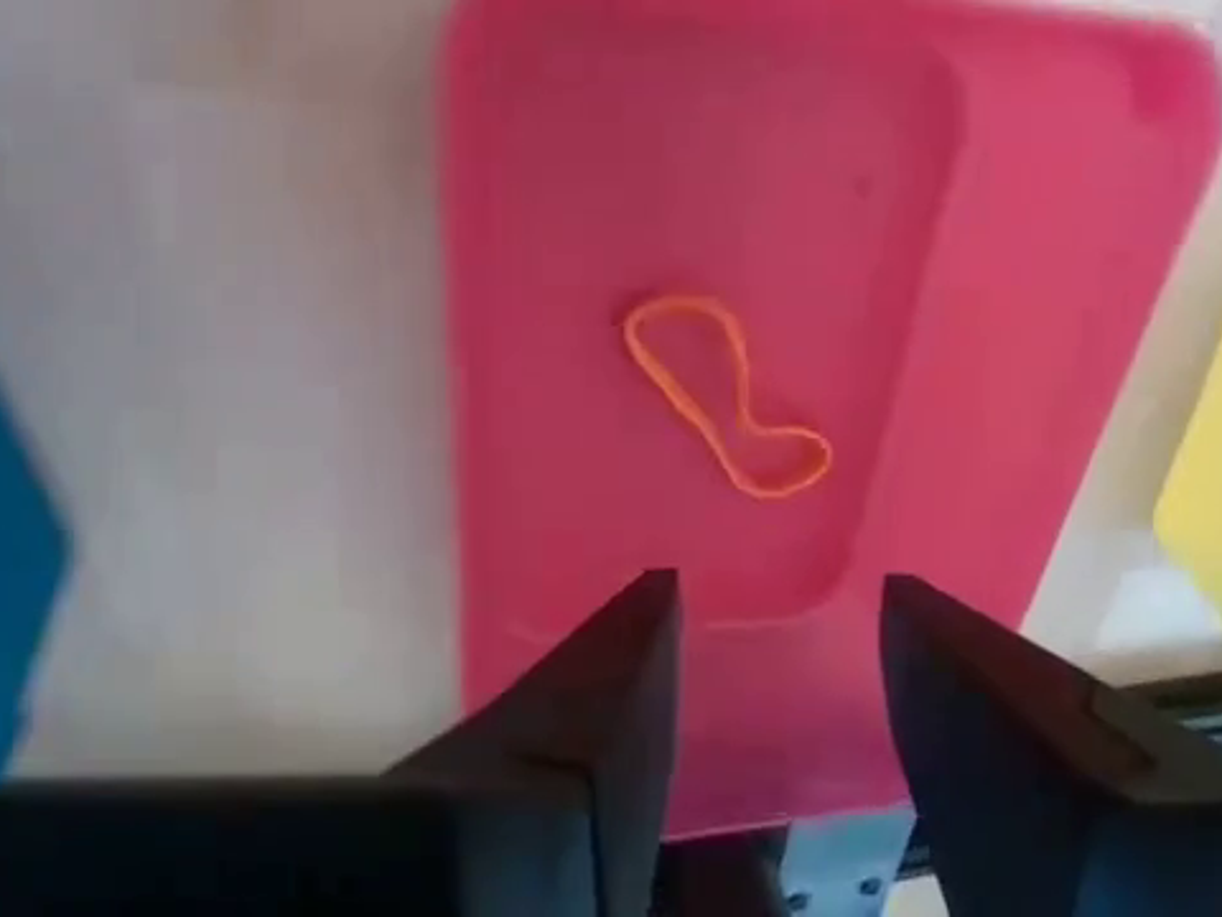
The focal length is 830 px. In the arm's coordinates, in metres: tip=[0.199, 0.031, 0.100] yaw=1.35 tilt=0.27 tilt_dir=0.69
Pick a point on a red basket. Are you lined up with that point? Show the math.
Red basket: pixel (655, 230)
Going straight down, the gripper lands at: (655, 323)
Offset right in the image ≈ 0.001 m
Offset up in the image ≈ 0.023 m
Image right, in the arm's axes = (cos(yaw), sin(yaw)) = (cos(1.35), sin(1.35)) = (0.219, 0.976)
Image up, in the arm's axes = (-sin(yaw), cos(yaw)) = (-0.976, 0.219)
Move = offset right * image right + offset up * image up = 0.001 * (0.219, 0.976) + 0.023 * (-0.976, 0.219) = (-0.022, 0.006) m
Goal = tip + move = (0.199, 0.031) + (-0.022, 0.006) = (0.177, 0.037) m
Distance to move = sqrt((-0.022)^2 + 0.006^2) = 0.023 m
Lined up (within 0.02 m)? 0.023 >= 0.02, so no
